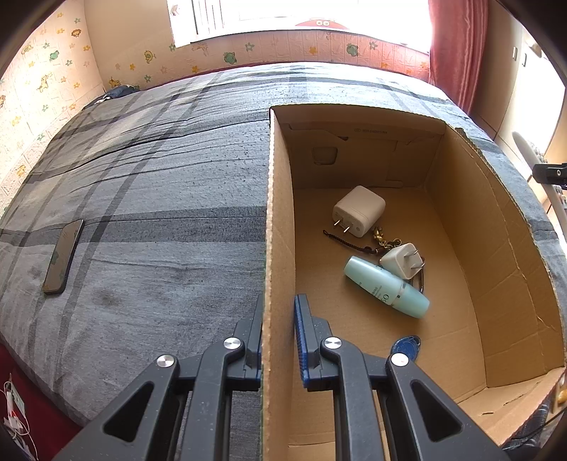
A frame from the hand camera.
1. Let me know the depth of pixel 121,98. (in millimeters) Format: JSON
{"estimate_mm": 678}
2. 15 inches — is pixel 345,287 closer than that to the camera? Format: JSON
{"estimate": true}
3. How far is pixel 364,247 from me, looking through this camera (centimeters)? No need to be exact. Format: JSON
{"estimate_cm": 22}
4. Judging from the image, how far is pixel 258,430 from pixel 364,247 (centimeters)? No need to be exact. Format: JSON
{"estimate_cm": 20}
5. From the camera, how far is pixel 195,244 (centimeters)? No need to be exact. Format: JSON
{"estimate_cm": 23}
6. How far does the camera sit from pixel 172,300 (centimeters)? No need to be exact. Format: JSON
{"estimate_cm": 20}
